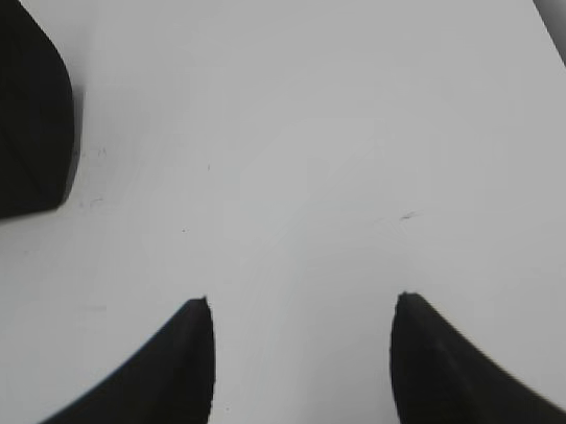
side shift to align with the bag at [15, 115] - 19.5 cm to the left
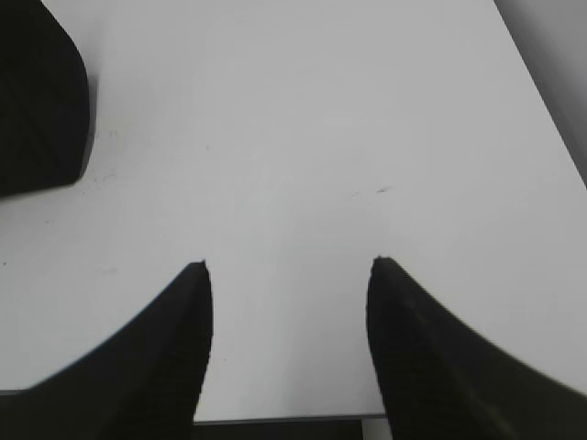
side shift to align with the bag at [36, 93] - 19.6 cm to the left
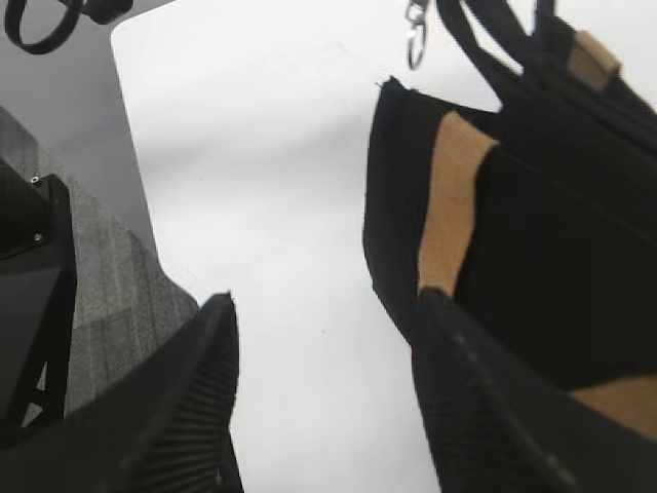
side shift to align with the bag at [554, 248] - 9.4 cm to the right
